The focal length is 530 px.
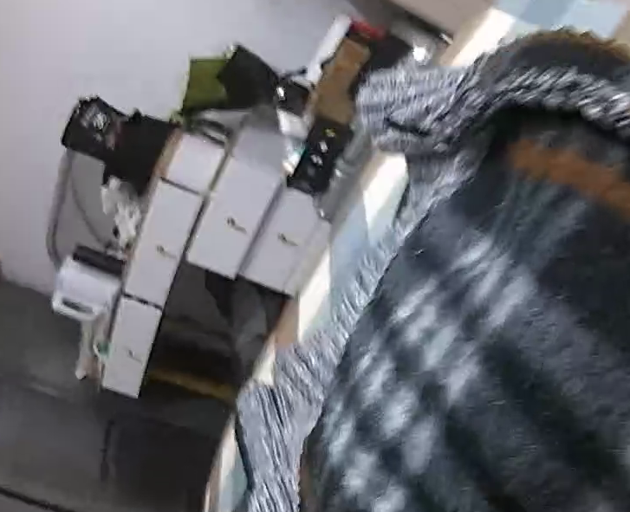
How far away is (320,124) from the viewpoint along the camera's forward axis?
3.691 ft

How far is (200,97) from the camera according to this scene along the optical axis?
1398 mm

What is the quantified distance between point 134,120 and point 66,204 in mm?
564

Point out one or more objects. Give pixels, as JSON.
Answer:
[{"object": "garment", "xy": [577, 425]}]

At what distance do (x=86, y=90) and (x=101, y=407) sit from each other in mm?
1042

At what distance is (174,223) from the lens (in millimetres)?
1430

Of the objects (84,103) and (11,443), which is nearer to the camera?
(84,103)

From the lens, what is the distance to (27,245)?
188.5 cm

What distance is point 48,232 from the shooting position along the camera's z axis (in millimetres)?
1822

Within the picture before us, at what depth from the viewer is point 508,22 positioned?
39.9 centimetres

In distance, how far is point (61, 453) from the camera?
5.945 ft

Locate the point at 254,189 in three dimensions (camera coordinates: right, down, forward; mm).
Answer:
(-161, -175, 1391)

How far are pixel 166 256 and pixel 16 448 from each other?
1099mm

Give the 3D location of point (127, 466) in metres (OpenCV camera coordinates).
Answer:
(-0.750, 0.736, 1.848)

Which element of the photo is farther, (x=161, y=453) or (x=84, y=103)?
(x=161, y=453)

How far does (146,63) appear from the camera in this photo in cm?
158.0

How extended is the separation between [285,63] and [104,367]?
3.538ft
